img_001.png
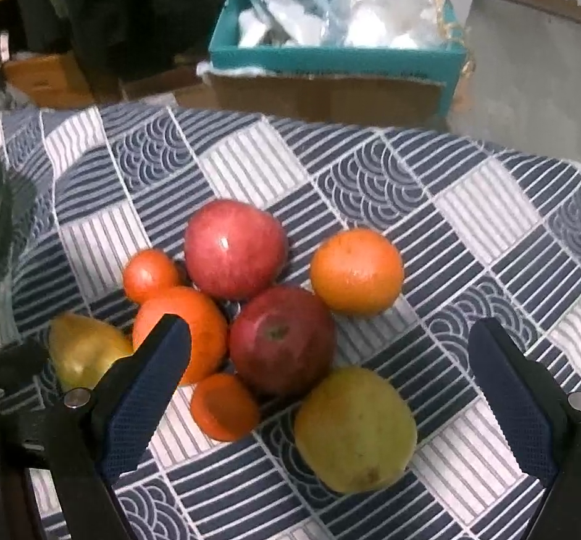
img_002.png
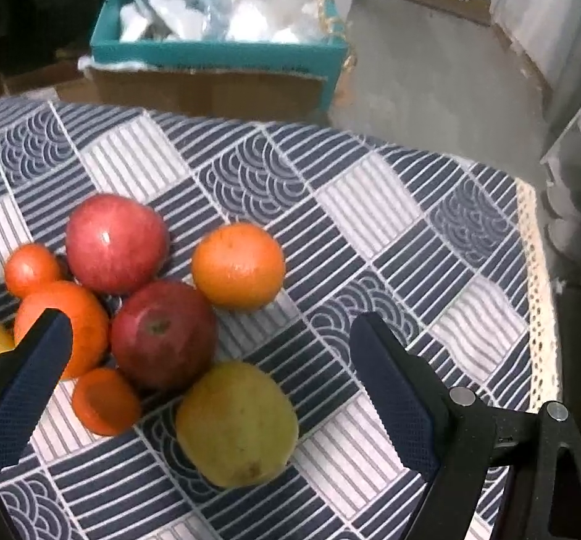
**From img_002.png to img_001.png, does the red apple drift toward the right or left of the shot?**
right

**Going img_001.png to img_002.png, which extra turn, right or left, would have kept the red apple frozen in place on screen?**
left

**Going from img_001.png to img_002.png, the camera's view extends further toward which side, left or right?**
right

